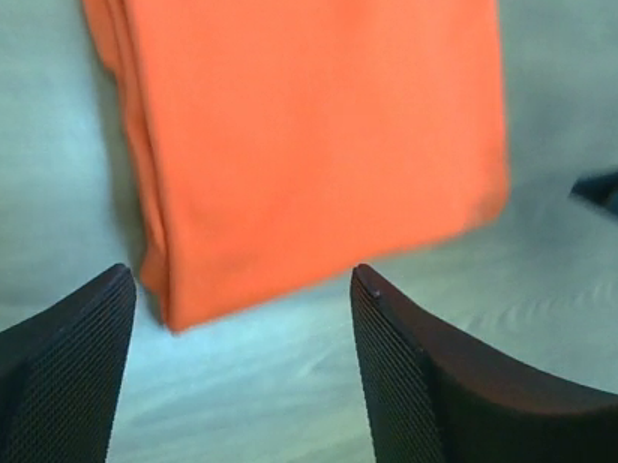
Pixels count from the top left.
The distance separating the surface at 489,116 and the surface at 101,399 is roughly 308 mm.
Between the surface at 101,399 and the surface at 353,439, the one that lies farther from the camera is the surface at 353,439.
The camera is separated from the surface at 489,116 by 363 mm.
